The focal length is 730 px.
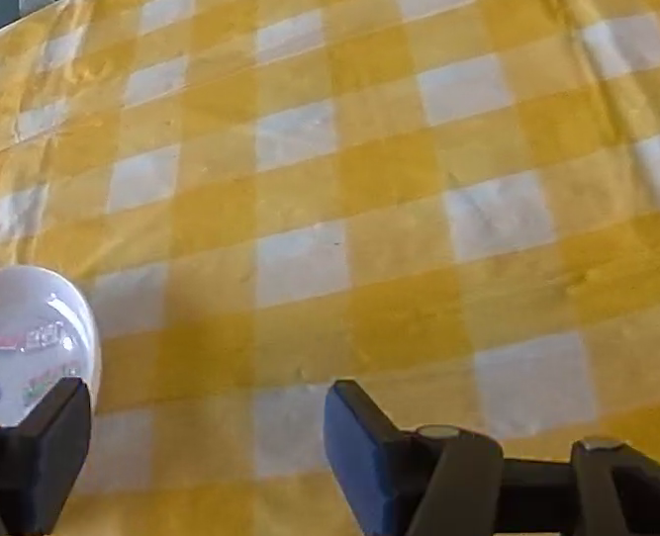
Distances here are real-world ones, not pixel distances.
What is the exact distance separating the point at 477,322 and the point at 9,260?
7.19 inches

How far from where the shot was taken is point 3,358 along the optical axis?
240 millimetres

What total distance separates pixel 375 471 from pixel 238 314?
12.9 centimetres

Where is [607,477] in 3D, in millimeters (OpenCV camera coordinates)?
(35, 26, 84)

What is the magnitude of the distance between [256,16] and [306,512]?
0.695ft

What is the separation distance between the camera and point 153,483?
0.659ft

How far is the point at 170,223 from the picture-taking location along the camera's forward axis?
0.255 meters

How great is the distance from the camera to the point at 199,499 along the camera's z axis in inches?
7.63

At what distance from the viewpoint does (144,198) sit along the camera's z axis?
26.6 centimetres

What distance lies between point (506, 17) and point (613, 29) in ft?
0.135

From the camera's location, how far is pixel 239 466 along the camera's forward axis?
19.7 cm

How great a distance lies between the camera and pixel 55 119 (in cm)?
31.5

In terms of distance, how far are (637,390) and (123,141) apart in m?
0.214

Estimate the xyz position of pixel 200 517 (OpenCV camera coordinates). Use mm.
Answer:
(-33, 68, 191)

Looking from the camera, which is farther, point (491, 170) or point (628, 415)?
point (491, 170)

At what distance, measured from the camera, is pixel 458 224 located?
0.712ft

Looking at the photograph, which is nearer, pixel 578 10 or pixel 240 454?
pixel 240 454

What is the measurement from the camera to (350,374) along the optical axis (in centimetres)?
20.2

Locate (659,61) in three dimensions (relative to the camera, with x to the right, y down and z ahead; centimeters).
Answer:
(11.2, -6.5, 22.4)

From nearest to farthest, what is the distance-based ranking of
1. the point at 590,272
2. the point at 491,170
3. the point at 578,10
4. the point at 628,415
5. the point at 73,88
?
the point at 628,415
the point at 590,272
the point at 491,170
the point at 578,10
the point at 73,88

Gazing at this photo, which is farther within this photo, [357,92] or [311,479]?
[357,92]

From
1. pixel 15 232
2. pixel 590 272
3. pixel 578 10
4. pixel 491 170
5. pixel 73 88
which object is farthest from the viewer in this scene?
pixel 73 88

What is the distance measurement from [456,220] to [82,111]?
0.182m
